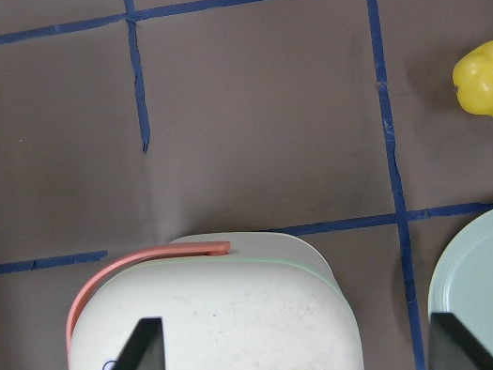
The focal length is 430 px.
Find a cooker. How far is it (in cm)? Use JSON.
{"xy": [230, 317], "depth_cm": 25.8}
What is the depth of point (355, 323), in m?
0.28
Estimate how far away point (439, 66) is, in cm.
42.4
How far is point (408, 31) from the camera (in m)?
0.43
